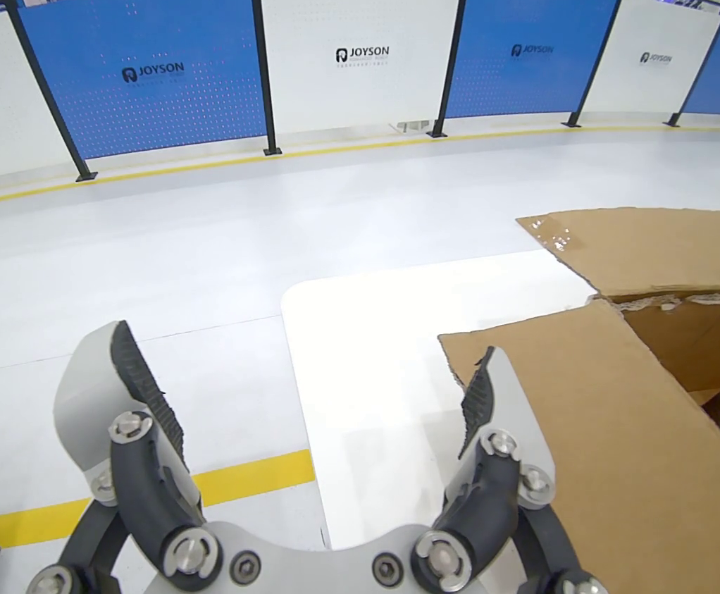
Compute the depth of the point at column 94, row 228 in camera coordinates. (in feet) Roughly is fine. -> around 6 feet
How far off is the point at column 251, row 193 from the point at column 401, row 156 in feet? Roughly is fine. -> around 4 feet
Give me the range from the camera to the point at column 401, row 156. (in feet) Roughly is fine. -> around 9 feet
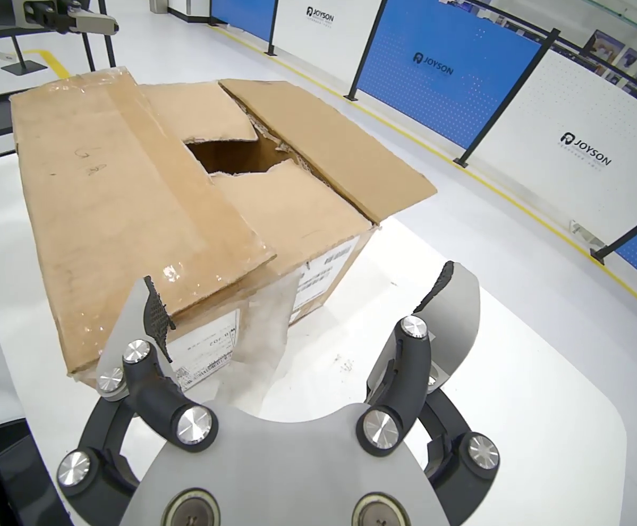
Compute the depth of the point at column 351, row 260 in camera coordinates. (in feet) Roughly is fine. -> around 1 foot
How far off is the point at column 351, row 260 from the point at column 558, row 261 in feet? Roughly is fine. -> around 8 feet
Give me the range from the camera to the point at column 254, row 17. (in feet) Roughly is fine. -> around 10 feet
